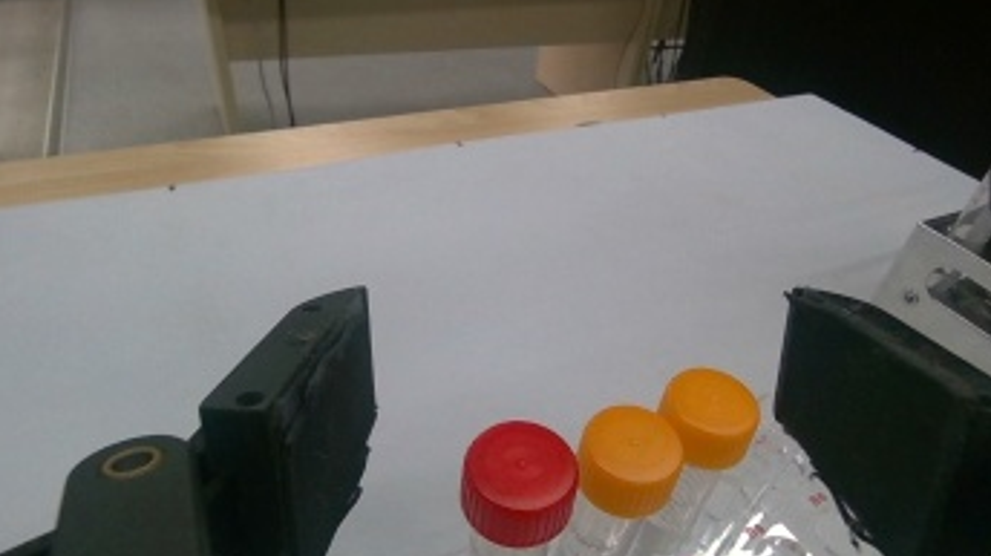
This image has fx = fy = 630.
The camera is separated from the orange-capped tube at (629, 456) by 12.3 cm.
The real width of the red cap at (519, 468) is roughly 2.0 cm.
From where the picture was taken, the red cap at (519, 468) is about 11.2 cm away.
